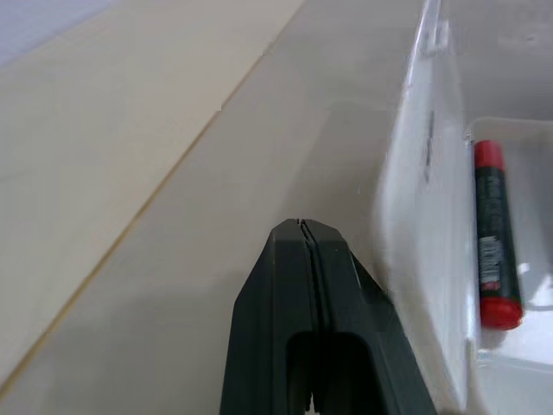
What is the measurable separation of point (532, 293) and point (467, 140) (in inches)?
3.65

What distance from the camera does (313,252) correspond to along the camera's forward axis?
0.069m

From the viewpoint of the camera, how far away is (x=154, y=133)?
242 mm

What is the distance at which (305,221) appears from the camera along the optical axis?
7.8 cm

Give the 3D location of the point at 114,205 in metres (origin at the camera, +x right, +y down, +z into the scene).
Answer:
(-0.095, -0.002, 0.201)

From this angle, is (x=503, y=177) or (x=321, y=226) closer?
(x=321, y=226)

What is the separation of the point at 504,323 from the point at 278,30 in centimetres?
31.6

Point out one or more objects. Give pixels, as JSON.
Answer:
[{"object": "lid", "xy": [415, 174]}]

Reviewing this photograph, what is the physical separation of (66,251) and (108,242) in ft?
0.072

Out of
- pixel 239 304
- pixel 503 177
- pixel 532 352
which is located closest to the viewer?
pixel 239 304

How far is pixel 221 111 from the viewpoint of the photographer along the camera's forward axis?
25.5cm

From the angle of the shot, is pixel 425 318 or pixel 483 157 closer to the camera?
pixel 425 318

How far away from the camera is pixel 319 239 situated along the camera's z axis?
0.236 feet

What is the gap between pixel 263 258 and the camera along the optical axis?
0.071 m

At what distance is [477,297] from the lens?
0.131 m

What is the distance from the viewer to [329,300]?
6.1 centimetres

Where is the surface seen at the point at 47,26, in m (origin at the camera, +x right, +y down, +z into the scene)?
(-0.217, -0.173, 0.320)
